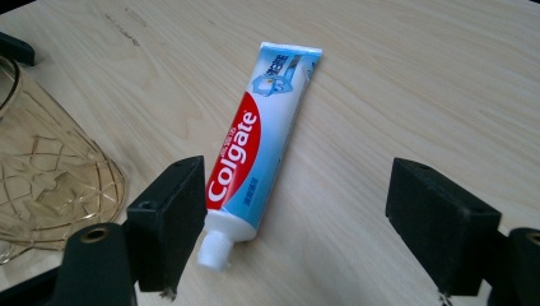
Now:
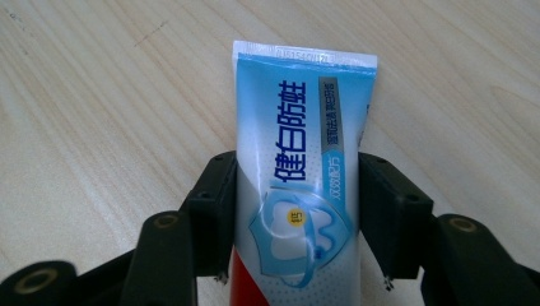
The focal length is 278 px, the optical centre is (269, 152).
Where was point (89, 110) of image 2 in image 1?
[193, 71]
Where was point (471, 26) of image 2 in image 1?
[365, 37]
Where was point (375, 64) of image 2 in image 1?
[321, 51]
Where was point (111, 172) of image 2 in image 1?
[201, 90]
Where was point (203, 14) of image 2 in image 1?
[244, 39]
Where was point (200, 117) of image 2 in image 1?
[241, 71]
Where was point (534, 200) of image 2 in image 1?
[394, 92]
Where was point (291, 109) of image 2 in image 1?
[279, 61]
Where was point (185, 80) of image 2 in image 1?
[235, 60]
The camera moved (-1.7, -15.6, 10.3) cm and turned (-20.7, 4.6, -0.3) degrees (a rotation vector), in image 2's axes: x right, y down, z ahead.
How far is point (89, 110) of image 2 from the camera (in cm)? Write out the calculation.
Same point in image 1: (193, 71)
Lens distortion: small
With the camera's turn undone = (193, 71) rotated by (20.7, -4.6, 0.3) degrees = (150, -63)
Parallax in y = -63 - 110 = -173 px
Pixels from centre = -63 - 152 = -215 px
Depth = (focal length × move down - pixels from centre × move ahead) / parallax = (278 × (-15.6) - (-215) × 10.3) / (-173) = (-4336.8 - (-2214.5)) / (-173) = -2122.3 / (-173) = 12.3 cm
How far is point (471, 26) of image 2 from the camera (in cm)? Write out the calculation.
Same point in image 1: (365, 37)
Lens distortion: small
With the camera's turn undone = (365, 37) rotated by (20.7, -4.6, 0.3) degrees = (363, -102)
Parallax in y = -102 - 26 = -128 px
Pixels from centre = -102 - 152 = -254 px
Depth = (focal length × move down - pixels from centre × move ahead) / parallax = (278 × (-15.6) - (-254) × 10.3) / (-128) = (-4336.8 - (-2616.2)) / (-128) = -1720.6 / (-128) = 13.4 cm
